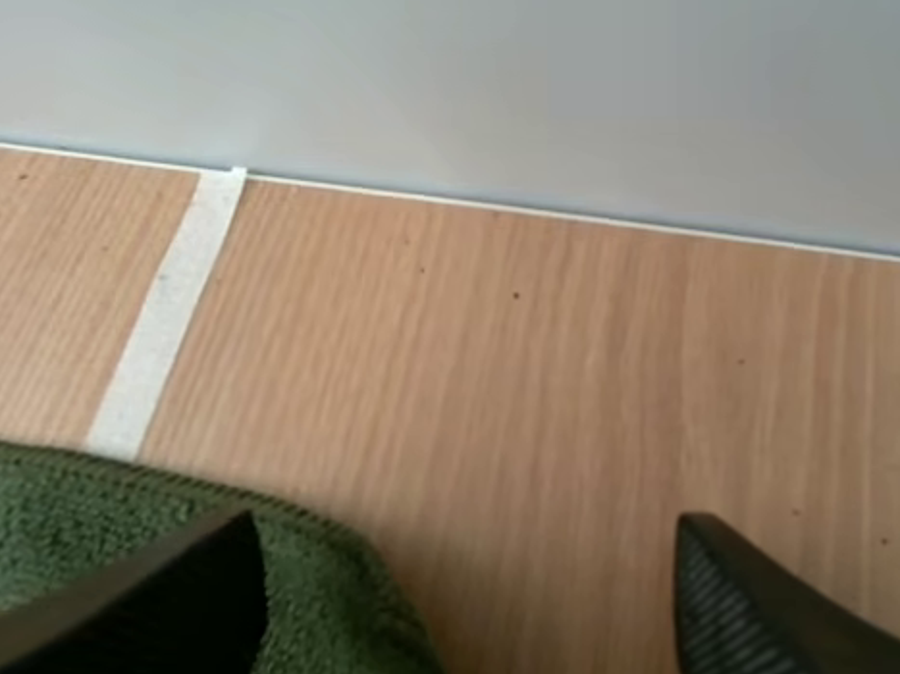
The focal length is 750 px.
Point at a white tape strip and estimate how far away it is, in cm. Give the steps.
Pixel: (162, 318)
Edges: (108, 455), (224, 171)
Size in the image = sqrt((224 - 108)^2 + (455 - 171)^2) = 307 px
Real size ≈ 6.6 cm
Distance = focal length * real size / size in the image = 750 * 6.6 / 307 = 16.1 cm
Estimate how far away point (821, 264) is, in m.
0.145
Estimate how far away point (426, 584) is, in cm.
13.2
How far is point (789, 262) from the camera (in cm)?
14.6
